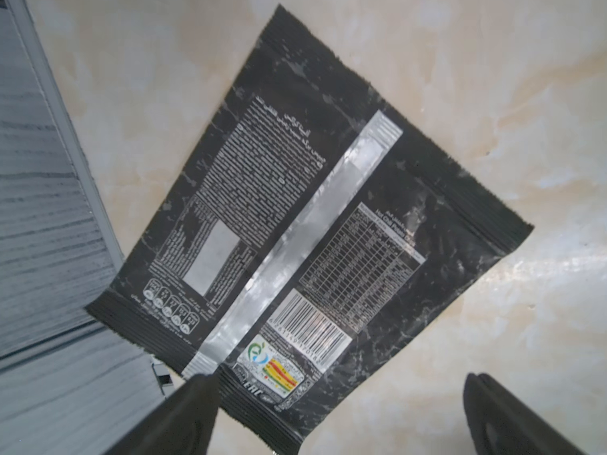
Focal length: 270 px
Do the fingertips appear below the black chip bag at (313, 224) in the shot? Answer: yes
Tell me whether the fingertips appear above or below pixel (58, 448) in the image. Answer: above
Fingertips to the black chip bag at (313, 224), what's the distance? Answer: 0.074 metres
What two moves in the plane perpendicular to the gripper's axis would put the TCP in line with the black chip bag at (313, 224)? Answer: left: 0.010 metres, up: 0.024 metres
